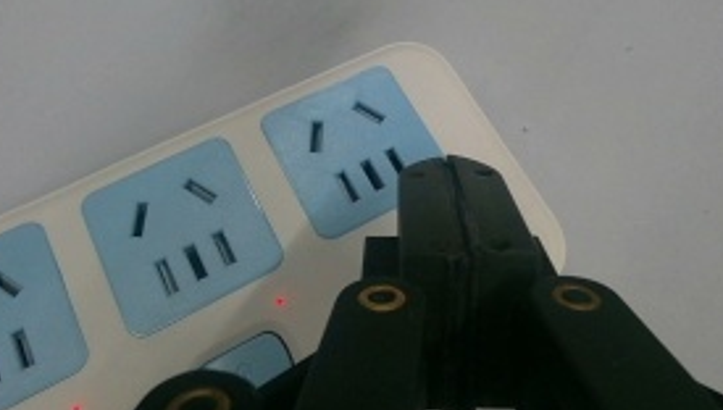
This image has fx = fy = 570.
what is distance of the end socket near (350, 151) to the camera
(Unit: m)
0.130
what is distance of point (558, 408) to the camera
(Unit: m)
0.065
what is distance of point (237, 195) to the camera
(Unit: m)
0.126
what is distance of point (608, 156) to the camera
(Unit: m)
0.164
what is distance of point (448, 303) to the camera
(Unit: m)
0.078
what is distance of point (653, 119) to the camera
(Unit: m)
0.168
